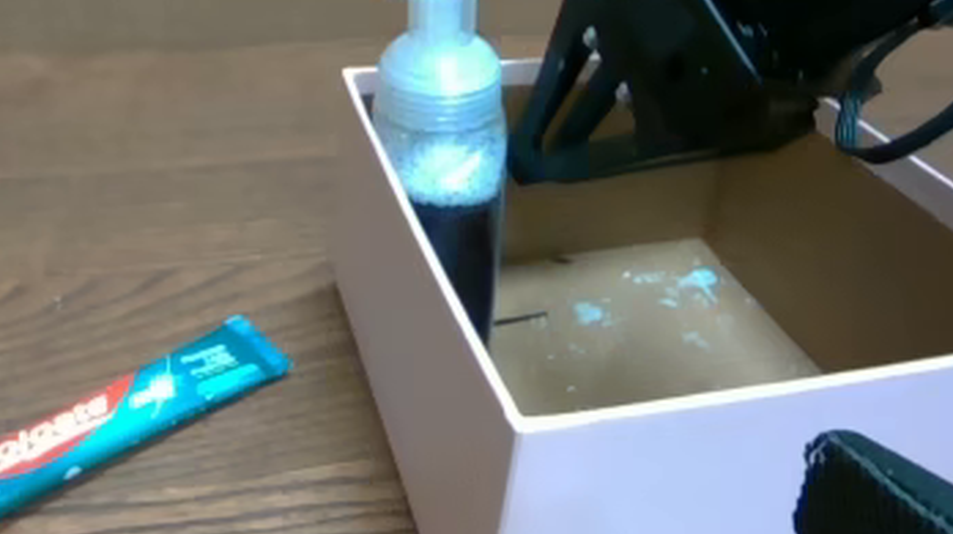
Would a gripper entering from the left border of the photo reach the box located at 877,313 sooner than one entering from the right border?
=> no
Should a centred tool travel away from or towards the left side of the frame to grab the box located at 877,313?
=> away from
